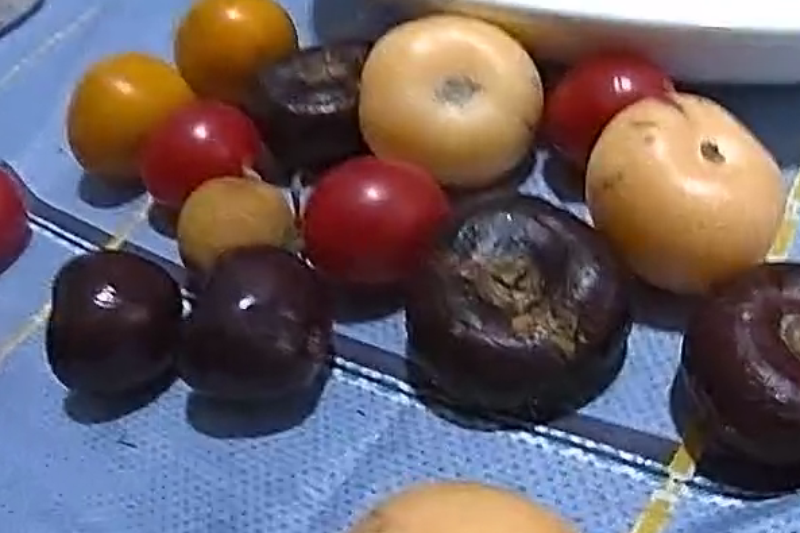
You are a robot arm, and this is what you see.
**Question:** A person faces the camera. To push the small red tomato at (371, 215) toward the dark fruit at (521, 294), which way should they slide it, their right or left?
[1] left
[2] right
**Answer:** [1] left

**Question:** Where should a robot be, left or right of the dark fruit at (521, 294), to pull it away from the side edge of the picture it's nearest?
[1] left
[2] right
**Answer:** [1] left

